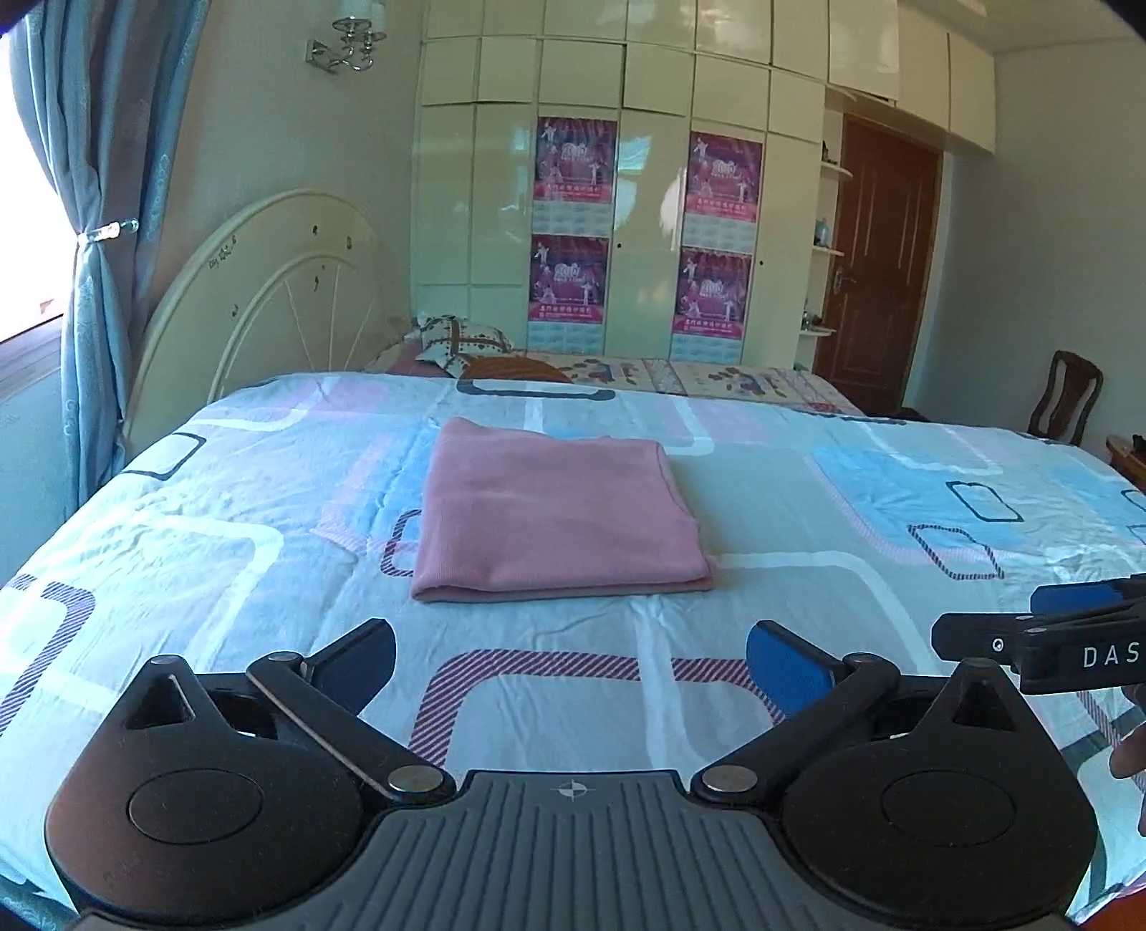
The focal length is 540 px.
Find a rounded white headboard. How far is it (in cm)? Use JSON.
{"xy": [284, 292], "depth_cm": 117.0}
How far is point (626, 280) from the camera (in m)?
2.52
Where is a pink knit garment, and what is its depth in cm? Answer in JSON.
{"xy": [527, 515], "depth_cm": 51.9}
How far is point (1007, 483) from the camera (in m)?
0.69
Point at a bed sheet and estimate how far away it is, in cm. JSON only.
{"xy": [264, 528], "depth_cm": 46.0}
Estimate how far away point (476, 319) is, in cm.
256.5
